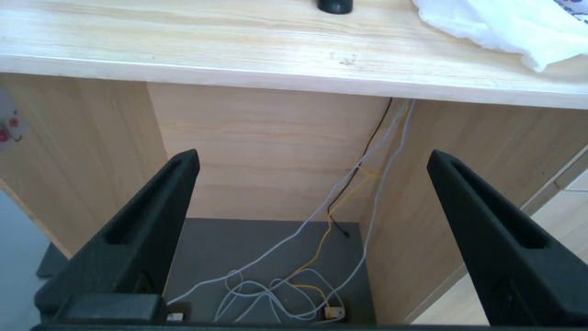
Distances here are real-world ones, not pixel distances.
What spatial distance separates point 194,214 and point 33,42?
104.2cm

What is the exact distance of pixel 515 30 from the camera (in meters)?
0.312

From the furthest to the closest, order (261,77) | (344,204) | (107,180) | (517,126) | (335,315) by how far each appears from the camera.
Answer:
(344,204), (335,315), (107,180), (517,126), (261,77)

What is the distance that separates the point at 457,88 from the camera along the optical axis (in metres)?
0.283

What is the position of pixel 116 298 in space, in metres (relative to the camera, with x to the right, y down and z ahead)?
(-0.039, 0.028, 0.067)

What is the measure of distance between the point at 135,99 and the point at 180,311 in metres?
0.705

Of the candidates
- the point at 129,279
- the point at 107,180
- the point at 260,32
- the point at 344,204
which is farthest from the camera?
the point at 344,204

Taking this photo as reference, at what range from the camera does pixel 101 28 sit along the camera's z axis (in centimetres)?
30.9

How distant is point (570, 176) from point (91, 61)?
0.569 metres

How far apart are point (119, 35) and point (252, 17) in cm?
15.3

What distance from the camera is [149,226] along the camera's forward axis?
89 mm

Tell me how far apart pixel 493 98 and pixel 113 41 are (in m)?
0.365

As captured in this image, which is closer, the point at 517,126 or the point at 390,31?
the point at 390,31

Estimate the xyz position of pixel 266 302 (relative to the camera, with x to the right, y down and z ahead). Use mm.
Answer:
(-88, 462, 1071)

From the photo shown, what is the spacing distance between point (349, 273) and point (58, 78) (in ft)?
3.397

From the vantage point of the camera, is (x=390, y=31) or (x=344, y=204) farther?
(x=344, y=204)

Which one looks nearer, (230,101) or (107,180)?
(107,180)

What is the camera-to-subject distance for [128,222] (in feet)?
0.298

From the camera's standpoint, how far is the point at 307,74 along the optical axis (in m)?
0.270

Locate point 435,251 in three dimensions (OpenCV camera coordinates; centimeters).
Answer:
(33.9, 19.2, 72.5)

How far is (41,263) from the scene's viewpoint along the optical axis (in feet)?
3.516

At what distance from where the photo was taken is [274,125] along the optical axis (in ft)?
3.082

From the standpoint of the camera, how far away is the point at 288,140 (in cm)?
98.2
